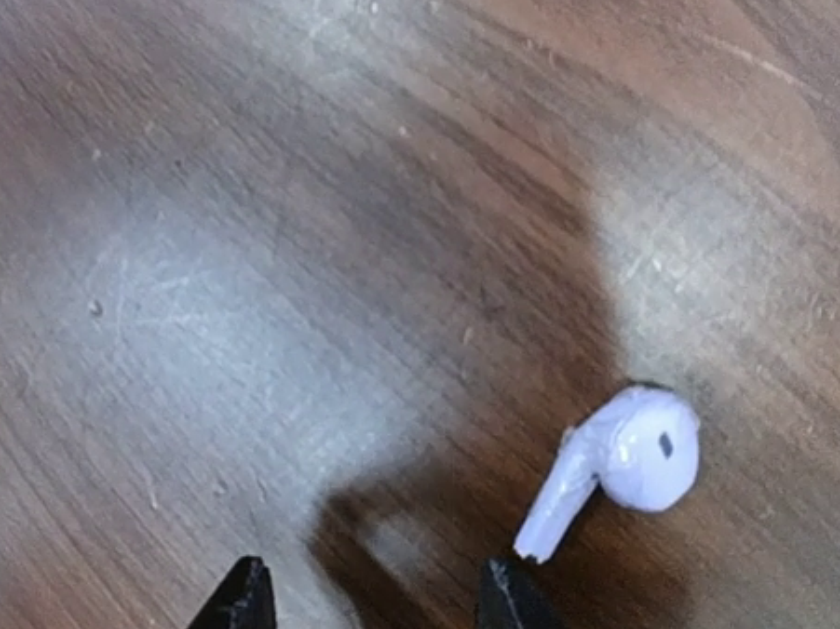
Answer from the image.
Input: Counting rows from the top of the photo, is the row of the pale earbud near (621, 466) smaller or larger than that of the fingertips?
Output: smaller
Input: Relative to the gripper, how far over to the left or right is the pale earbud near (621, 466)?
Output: 3.5 centimeters to the right
